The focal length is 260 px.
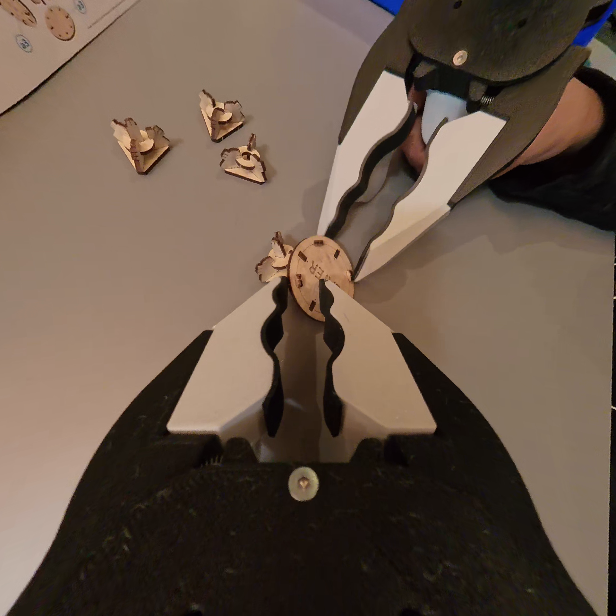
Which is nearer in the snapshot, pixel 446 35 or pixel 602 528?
pixel 446 35

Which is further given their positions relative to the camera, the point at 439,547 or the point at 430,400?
the point at 430,400

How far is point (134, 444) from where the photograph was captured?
6.0cm

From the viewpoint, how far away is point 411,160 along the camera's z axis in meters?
0.188

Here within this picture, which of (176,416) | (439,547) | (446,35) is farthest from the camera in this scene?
(446,35)

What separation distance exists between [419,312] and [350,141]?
0.387 feet

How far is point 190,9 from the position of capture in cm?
21.8

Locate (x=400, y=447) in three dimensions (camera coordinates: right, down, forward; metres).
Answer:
(0.022, 0.033, 0.061)

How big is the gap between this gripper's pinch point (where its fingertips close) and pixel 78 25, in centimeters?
24.2

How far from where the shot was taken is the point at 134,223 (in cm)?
15.8

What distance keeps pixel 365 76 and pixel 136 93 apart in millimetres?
162

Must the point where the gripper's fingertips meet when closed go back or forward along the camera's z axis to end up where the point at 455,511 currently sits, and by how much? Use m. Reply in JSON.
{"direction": "back", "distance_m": 0.106}

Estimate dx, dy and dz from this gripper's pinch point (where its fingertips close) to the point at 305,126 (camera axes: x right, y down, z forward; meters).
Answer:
(-0.002, -0.132, 0.056)

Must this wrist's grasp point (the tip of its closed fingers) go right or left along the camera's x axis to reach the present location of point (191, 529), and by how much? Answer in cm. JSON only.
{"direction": "left", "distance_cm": 2.0}

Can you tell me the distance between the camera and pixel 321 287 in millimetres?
135

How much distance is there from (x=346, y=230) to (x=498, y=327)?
135mm

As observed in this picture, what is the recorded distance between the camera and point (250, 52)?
21.9cm

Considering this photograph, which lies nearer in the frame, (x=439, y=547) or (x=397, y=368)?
(x=439, y=547)

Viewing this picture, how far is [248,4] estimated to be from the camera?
9.22 inches

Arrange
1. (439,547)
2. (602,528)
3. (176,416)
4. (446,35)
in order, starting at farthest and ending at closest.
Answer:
1. (602,528)
2. (446,35)
3. (176,416)
4. (439,547)

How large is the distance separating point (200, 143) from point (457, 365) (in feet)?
0.780

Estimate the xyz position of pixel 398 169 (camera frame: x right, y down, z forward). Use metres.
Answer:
(0.076, -0.116, 0.217)

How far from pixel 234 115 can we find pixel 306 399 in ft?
0.665

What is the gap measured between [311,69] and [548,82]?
19.1 cm

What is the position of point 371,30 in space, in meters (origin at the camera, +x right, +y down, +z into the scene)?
(0.064, -0.282, 0.262)

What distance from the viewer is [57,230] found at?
0.148 meters

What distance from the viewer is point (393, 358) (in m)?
0.084
